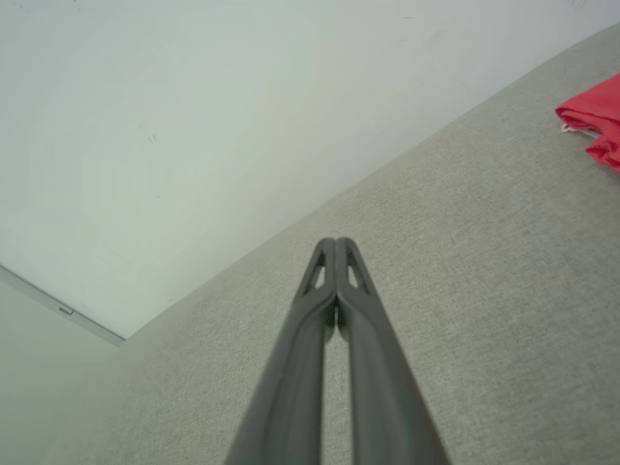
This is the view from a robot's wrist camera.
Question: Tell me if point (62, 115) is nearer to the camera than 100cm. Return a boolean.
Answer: True

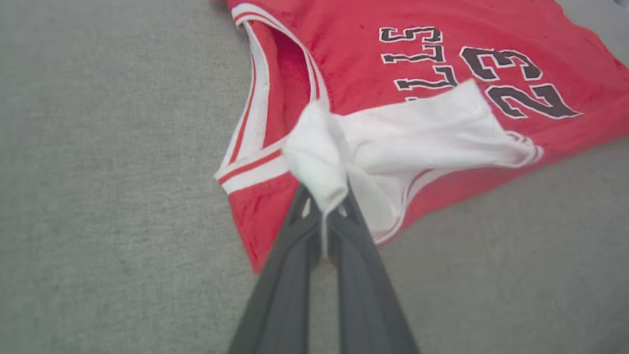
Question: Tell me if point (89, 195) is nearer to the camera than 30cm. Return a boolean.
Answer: True

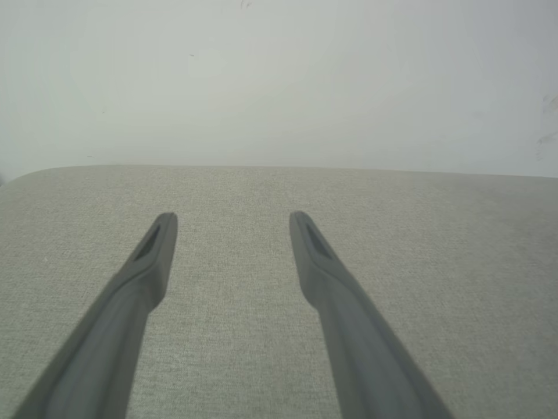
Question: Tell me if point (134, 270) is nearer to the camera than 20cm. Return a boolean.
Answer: True

